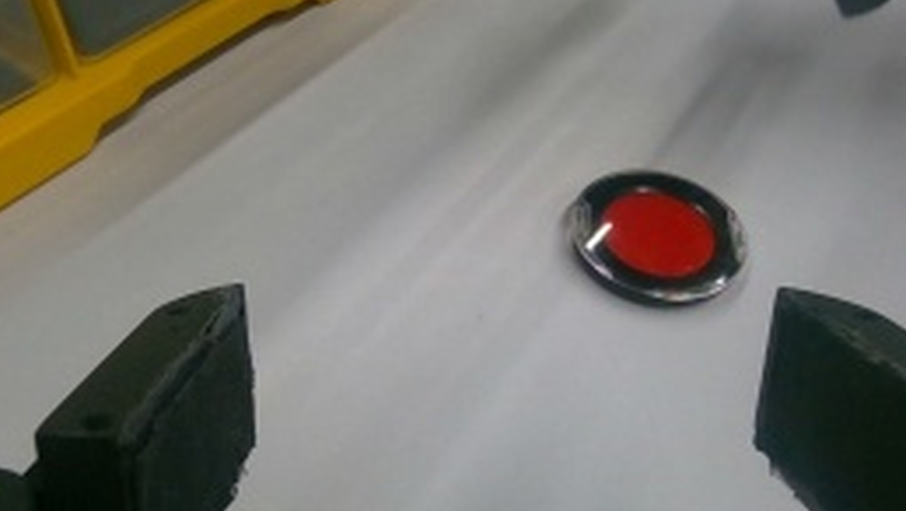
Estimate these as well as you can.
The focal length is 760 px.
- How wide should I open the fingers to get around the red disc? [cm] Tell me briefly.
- Looks like 3.9 centimetres.
